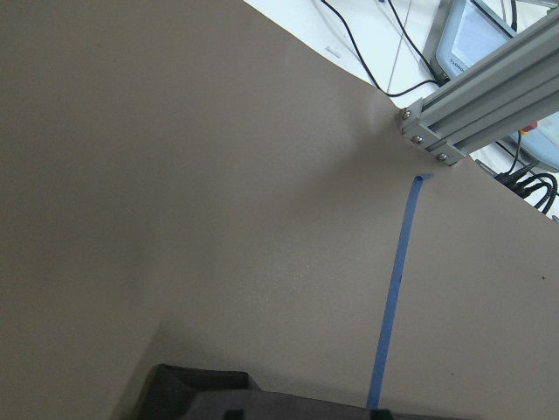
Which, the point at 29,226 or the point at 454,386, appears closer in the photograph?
the point at 29,226

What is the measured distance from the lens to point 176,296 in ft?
0.828

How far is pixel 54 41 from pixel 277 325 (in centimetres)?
23.8

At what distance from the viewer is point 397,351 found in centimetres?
31.6

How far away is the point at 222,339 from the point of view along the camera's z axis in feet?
0.844

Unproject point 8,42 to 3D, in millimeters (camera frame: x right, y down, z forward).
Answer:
(-168, -105, 250)

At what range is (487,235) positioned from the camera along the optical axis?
40.6 cm

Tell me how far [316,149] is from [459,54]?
16.48 inches

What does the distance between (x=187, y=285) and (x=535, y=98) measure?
0.942 feet

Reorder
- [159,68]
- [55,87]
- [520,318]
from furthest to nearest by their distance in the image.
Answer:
[520,318] > [159,68] > [55,87]

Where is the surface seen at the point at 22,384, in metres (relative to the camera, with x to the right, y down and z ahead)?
(-0.131, 0.087, 0.205)

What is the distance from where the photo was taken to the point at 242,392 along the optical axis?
197 millimetres

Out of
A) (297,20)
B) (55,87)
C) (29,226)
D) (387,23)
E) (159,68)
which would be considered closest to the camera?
(29,226)

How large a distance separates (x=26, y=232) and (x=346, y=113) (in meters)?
0.264

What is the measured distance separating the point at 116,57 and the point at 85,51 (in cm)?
2.0

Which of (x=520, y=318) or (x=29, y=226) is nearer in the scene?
(x=29, y=226)

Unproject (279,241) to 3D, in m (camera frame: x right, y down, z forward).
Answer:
(0.000, 0.021, 0.297)

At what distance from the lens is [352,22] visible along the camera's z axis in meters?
0.570

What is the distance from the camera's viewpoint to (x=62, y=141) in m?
0.248

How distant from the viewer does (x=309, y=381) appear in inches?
10.87

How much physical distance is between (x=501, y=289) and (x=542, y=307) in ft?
0.205

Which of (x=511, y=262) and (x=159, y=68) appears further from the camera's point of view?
(x=511, y=262)

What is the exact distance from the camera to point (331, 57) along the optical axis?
532 mm
